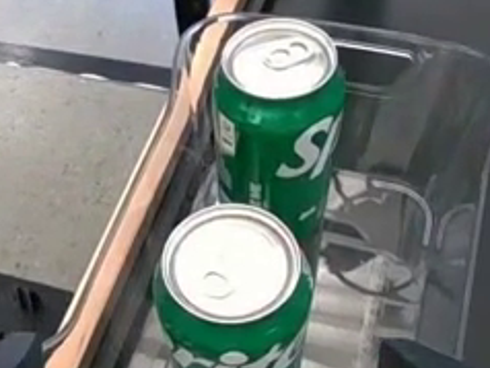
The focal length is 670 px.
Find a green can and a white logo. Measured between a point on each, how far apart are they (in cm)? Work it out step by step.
Green can: pixel (231, 276), depth ≈ 25.9 cm
White logo: pixel (313, 153), depth ≈ 33.0 cm
Gap across the image ≈ 7.6 cm
Depth gap = 33.0 − 25.9 = 7.1 cm
Distance = √(gap across the image² + depth gap²) = √(7.6² + 7.1²) = 10.4 cm
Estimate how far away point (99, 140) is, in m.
1.56
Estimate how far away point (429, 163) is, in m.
0.41
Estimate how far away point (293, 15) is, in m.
0.51
